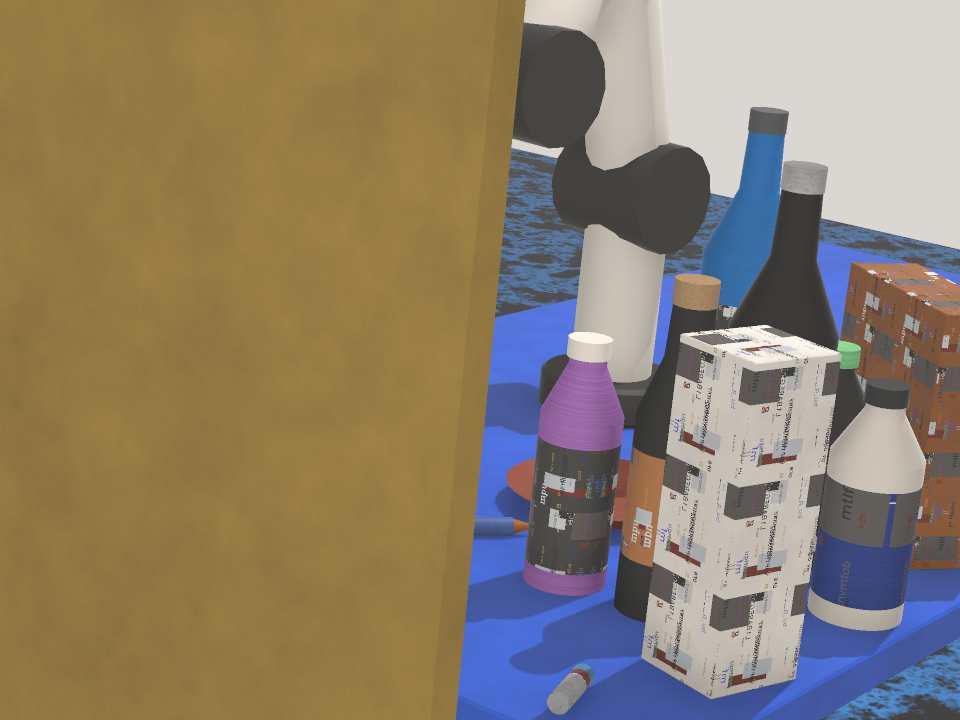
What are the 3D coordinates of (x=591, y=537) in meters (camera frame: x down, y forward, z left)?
(0.121, 1.464, -0.076)

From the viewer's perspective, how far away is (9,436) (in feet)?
3.824

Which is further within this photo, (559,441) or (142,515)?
(559,441)

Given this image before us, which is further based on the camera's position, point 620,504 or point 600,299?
point 600,299

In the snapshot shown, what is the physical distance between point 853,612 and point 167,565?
1.798ft

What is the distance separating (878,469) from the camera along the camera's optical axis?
1.430 m

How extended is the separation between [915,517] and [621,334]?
45.5 cm

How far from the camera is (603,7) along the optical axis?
5.625ft

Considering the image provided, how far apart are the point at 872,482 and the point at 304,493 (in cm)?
52.7

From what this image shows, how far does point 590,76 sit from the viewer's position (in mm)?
1683

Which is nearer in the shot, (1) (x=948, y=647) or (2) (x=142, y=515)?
(2) (x=142, y=515)

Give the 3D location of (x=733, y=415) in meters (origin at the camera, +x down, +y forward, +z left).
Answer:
(0.033, 1.288, -0.152)

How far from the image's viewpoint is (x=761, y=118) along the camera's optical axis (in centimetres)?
166.7

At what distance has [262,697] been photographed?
42.35 inches

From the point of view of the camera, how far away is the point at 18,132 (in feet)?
3.680

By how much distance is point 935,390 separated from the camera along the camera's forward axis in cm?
154.5

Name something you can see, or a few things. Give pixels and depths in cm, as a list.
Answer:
- battery [570,689]: 129.0 cm
- box [739,507]: 129.4 cm

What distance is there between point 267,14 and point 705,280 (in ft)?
1.582
